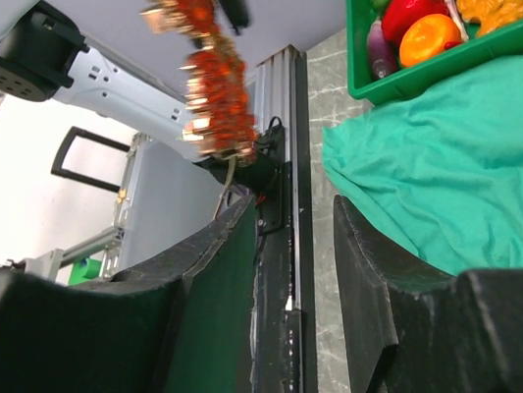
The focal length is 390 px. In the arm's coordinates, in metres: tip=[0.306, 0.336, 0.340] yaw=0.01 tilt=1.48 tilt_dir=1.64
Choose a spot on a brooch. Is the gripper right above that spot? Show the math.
Brooch: at (209, 69)
Spot straight below the gripper: (500, 325)
Offset right in the image ≈ 0.040 m (measured in the arm's xy plane; from this camera angle, the point appears left of the landing spot)
Offset up in the image ≈ -0.015 m (measured in the arm's xy plane; from this camera angle, the point appears above the landing spot)
Image right, in the arm's axes = (cos(yaw), sin(yaw)) = (cos(0.01), sin(0.01)) = (1.000, 0.010)
Image up, in the arm's axes = (-sin(yaw), cos(yaw)) = (-0.010, 1.000)
Move = offset right × image right + offset up × image up = 0.040 × (1.000, 0.010) + (-0.015) × (-0.010, 1.000) = (0.040, -0.015) m
Goal = tip + move = (0.306, 0.336) + (0.040, -0.015) = (0.346, 0.321) m
Length of the move = √(0.040² + (-0.015)²) = 0.043 m
Lined up (within 0.02 m)? 0.043 ≥ 0.02, so no
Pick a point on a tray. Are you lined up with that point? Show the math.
Tray: at (456, 62)
Spot straight below the gripper: (500, 325)
Offset right in the image ≈ 0.036 m (measured in the arm's xy plane; from this camera angle, the point appears left of the landing spot)
Offset up in the image ≈ 0.291 m
Image right, in the arm's axes = (cos(yaw), sin(yaw)) = (cos(0.01), sin(0.01)) = (1.000, 0.010)
Image up, in the arm's axes = (-sin(yaw), cos(yaw)) = (-0.010, 1.000)
Move = offset right × image right + offset up × image up = 0.036 × (1.000, 0.010) + 0.291 × (-0.010, 1.000) = (0.033, 0.291) m
Goal = tip + move = (0.306, 0.336) + (0.033, 0.291) = (0.339, 0.627) m
Length of the move = √(0.033² + 0.291²) = 0.293 m
Lined up (within 0.02 m)? 0.293 ≥ 0.02, so no
